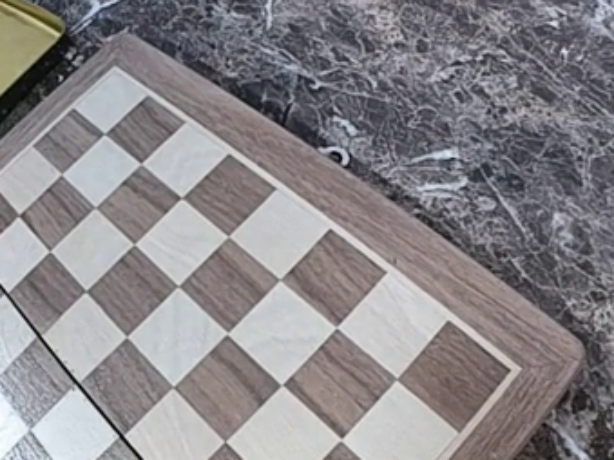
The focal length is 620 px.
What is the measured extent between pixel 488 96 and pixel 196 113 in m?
0.15

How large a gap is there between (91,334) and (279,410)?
0.09m

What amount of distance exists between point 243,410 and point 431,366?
0.07 meters

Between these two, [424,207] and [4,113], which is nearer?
[424,207]

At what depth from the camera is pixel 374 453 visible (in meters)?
0.21

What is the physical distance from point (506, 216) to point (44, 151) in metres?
0.23

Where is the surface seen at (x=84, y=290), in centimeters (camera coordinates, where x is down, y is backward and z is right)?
(2.7, -25.7, -9.6)

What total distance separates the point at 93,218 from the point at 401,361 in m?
0.15

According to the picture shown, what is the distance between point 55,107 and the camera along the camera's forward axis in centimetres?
31.1

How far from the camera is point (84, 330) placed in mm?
247

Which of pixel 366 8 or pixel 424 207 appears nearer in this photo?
pixel 424 207

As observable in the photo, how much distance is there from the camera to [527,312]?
22.8 cm

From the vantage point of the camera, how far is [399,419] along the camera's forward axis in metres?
0.22

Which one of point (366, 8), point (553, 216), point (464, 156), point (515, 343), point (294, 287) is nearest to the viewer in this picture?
point (515, 343)

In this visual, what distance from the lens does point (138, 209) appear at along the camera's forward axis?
0.27 m

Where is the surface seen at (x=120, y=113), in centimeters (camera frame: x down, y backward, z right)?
(-6.0, -30.1, -9.4)

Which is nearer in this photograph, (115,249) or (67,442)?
(67,442)

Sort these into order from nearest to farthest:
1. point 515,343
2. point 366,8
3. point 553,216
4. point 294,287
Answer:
point 515,343 < point 294,287 < point 553,216 < point 366,8

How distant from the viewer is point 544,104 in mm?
300

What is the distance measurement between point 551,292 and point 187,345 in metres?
0.16

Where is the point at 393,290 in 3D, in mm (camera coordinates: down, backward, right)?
(23, -239, 34)

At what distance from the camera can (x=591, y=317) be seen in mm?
248

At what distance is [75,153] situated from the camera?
29.4 cm
